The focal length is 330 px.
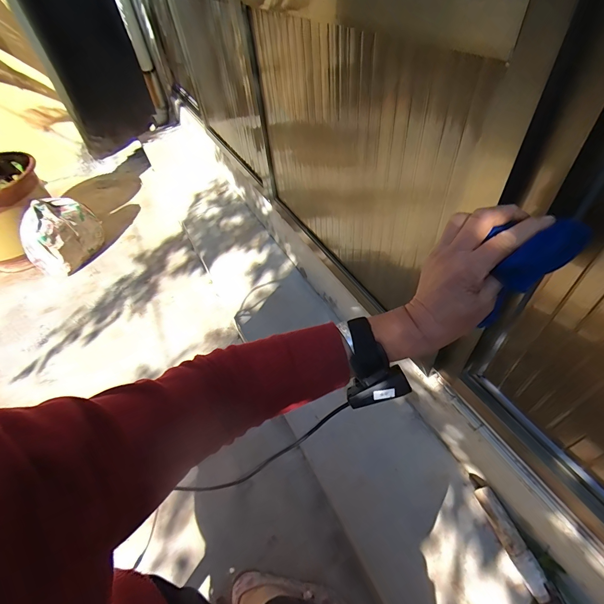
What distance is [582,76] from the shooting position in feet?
0.910

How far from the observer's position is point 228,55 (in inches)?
38.07

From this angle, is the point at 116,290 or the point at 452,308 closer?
the point at 452,308

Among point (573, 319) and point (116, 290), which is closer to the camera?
point (573, 319)

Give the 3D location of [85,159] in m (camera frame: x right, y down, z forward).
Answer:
(-1.405, -0.925, 2.159)

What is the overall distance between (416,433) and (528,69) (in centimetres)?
67.8

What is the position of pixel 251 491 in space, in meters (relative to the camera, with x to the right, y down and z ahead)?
(-0.122, 0.460, 0.807)

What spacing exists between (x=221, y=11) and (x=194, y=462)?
95.5 centimetres

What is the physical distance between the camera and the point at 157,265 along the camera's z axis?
144.3cm

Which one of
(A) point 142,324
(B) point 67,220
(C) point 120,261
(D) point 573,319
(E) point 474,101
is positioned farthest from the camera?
(C) point 120,261

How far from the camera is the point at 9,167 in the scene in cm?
135.0

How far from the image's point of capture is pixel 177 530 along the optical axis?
2.545ft

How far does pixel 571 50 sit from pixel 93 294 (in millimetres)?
1525

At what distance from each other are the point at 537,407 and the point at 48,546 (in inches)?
42.99

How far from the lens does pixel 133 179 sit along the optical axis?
2.069 meters

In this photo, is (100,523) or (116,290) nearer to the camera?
(100,523)

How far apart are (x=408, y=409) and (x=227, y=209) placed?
105.1 cm

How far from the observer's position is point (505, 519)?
0.580m

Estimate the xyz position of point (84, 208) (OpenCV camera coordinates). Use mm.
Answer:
(-967, -418, 1479)

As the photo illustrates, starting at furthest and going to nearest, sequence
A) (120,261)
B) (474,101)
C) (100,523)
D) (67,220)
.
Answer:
(120,261) > (67,220) > (474,101) > (100,523)

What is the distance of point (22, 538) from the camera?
177 millimetres

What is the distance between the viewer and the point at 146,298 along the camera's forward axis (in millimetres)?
1317

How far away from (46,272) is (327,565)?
1596mm
